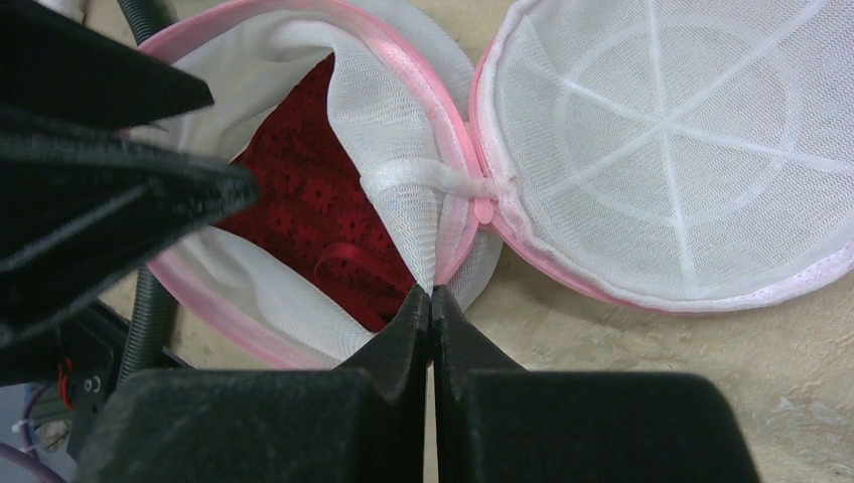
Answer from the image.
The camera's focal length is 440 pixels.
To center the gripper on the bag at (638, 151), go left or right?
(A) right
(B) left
A
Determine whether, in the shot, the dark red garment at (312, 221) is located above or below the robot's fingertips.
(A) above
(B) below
A
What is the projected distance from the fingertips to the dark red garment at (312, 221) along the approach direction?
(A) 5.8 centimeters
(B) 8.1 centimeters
A
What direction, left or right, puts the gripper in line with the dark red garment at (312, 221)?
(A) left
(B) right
A
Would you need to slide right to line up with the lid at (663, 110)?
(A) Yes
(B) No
A
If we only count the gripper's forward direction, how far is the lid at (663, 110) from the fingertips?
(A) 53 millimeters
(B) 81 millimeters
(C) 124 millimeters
B
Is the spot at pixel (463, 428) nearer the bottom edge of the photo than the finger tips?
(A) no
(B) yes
B
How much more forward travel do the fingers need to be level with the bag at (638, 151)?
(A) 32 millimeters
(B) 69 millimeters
B
